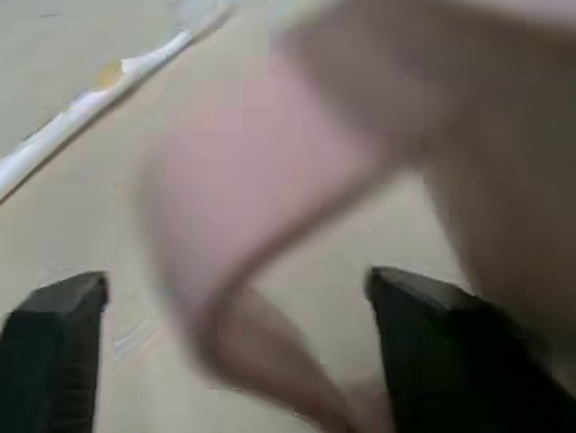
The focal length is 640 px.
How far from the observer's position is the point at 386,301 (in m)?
0.093

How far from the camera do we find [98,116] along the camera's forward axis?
0.292 m

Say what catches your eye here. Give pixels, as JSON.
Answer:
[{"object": "handle", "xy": [235, 221]}]

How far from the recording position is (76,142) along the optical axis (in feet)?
0.923

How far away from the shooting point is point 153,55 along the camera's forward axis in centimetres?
30.2

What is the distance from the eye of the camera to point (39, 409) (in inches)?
2.44

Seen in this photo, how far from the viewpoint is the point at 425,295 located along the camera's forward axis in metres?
0.085

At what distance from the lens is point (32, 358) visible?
0.067 metres

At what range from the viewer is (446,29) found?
0.058 meters

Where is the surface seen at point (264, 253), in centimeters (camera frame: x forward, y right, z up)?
(5.9, -0.2, -0.3)

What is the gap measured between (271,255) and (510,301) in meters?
0.034

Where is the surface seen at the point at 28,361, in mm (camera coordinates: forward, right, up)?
(67, -29, -16)
